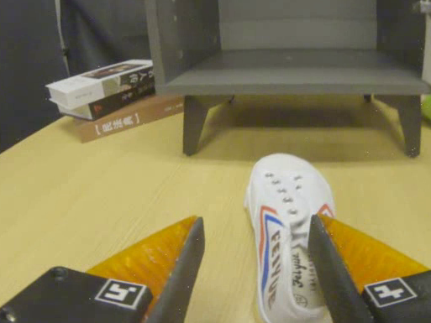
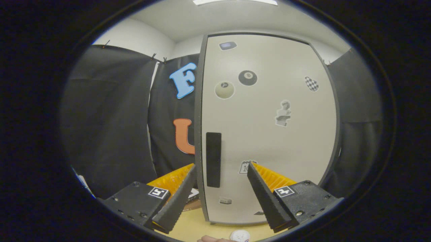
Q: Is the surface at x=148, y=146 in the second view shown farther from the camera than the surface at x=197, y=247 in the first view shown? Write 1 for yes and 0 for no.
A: 1
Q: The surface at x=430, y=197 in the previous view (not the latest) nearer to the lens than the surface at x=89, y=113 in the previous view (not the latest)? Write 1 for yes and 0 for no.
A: 1
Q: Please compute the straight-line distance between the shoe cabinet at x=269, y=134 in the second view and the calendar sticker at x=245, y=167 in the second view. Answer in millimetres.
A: 107 millimetres
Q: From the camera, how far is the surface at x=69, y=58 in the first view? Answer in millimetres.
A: 882 millimetres
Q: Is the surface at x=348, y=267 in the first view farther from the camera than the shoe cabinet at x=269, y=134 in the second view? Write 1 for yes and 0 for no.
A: 0
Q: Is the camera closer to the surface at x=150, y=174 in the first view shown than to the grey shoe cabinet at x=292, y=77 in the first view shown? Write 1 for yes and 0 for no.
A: 0
